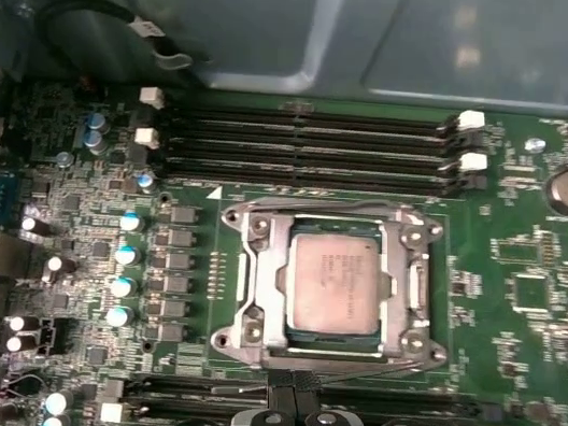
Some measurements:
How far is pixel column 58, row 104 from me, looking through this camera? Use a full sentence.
The range from the camera to pixel column 58, row 104 is 20.2 cm.
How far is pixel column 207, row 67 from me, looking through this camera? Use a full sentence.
The range from the camera to pixel column 207, row 67 is 20.0 cm.
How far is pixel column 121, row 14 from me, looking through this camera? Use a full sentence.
The range from the camera to pixel column 121, row 14 is 15.8 cm.
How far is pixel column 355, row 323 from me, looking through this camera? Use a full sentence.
The range from the camera to pixel column 355, row 323 is 18.4 cm.
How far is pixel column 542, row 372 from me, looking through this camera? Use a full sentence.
The range from the camera to pixel column 542, row 372 is 19.3 cm.
